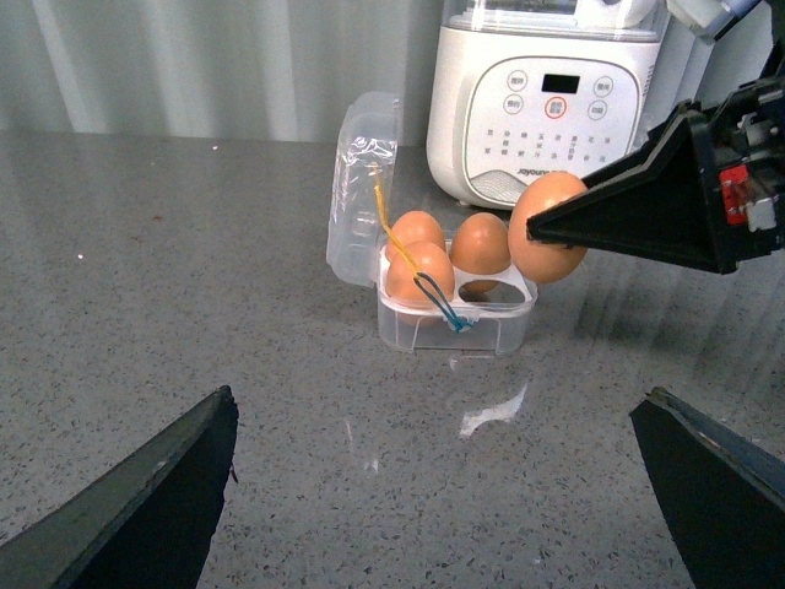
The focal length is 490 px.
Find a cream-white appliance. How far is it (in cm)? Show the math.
Position in the image: (541, 85)
Edges: (432, 104), (643, 104)
Size in the image = 643 - 432 = 211 px
True size ≈ 19.1 cm
Distance = focal length × true size / size in the image = 490 × 19.1 / 211 = 44.4 cm
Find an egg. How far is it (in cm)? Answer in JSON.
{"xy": [543, 263], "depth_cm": 25.6}
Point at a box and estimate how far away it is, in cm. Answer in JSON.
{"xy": [497, 313], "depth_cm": 29.3}
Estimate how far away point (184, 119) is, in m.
0.709
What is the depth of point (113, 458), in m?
0.232
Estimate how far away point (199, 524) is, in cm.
8.5
